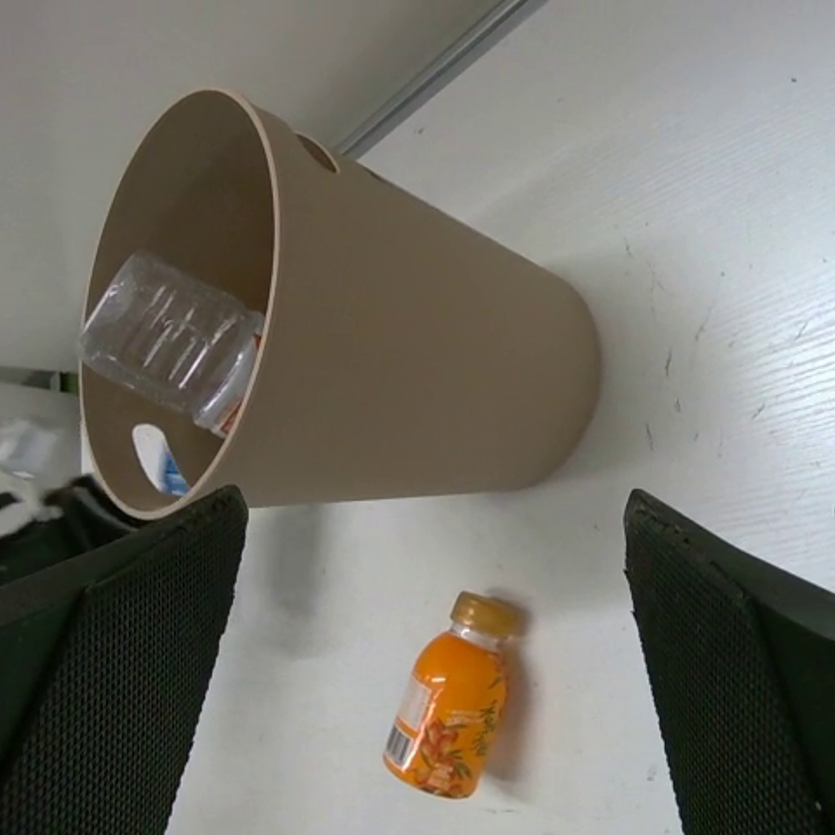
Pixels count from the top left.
Given the orange bottle and the bin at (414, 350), the closer one to the gripper is the bin.
